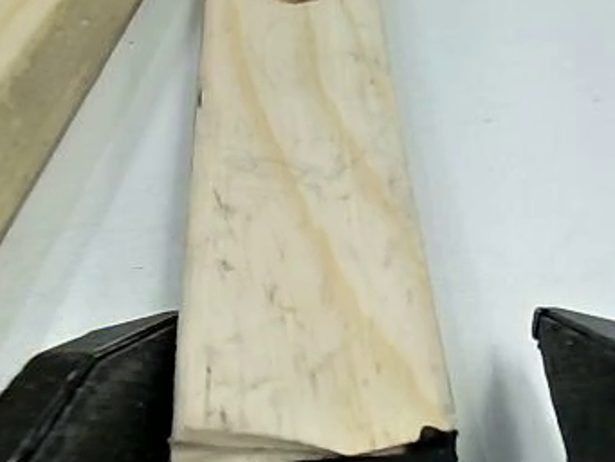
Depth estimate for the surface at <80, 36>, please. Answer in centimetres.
13.5 centimeters.
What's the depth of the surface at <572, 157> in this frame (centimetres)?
12.8 centimeters.
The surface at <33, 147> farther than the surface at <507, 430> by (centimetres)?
3.0 centimeters.
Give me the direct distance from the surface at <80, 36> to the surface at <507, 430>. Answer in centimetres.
12.4 centimeters.
